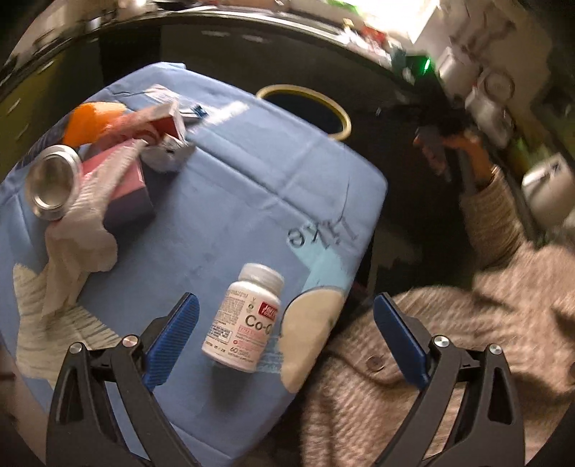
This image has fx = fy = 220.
### Find a red carton. Give the pixel, then the depth in cm.
[157, 121], 18.5 cm

### What's the extra depth of the surface at [355, 73] beyond the white pill bottle located at [244, 319]?
Around 44.6 cm

### What distance separates the pink box located at [126, 190] from the camera?
Around 15.3 cm

### I need to know which of the blue tablecloth located at [233, 201] and the surface at [193, 356] is farther from the camera.
The blue tablecloth located at [233, 201]

